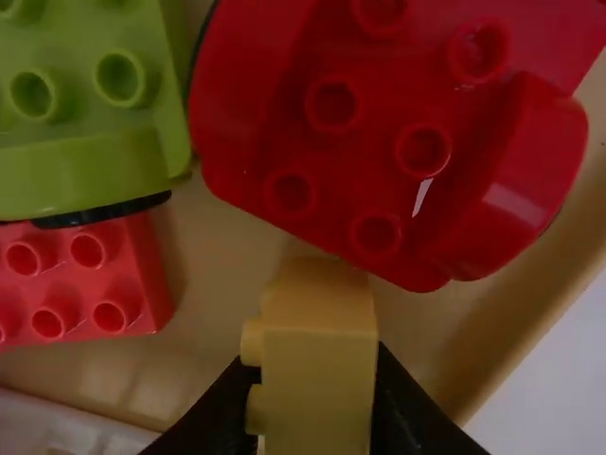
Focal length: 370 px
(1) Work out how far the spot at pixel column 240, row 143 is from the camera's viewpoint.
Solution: 62 mm
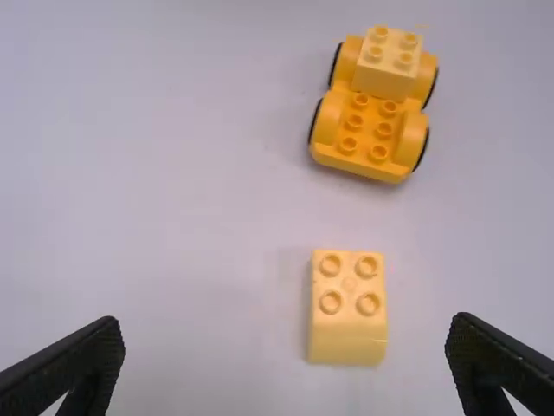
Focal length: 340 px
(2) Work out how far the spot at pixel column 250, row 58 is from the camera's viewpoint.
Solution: 231 mm
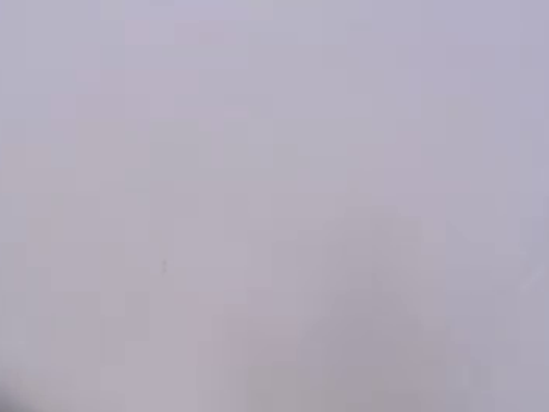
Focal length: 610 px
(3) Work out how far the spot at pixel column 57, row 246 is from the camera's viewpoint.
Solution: 402 mm
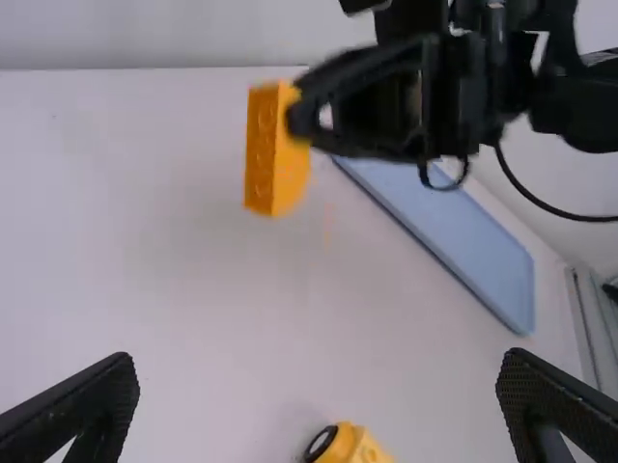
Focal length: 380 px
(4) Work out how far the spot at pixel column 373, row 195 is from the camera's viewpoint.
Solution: 520 mm
